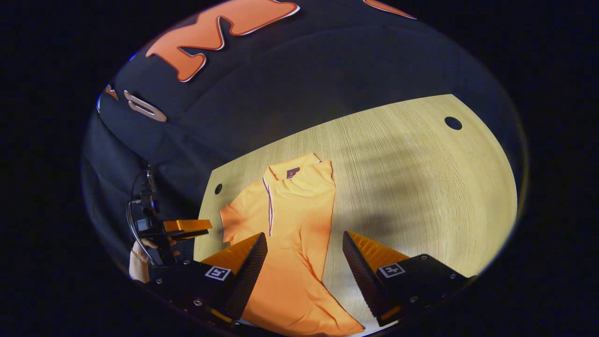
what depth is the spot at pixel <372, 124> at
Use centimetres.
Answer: 35.1 cm.
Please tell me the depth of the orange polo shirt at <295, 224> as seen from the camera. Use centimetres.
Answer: 30.2 cm.
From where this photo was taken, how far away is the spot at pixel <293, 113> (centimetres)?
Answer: 40.4 cm.
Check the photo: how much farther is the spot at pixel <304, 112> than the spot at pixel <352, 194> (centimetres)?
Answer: 12.1 cm.
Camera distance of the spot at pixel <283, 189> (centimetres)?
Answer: 36.6 cm.
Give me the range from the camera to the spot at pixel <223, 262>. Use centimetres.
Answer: 8.1 cm.
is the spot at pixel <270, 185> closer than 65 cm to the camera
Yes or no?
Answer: Yes.
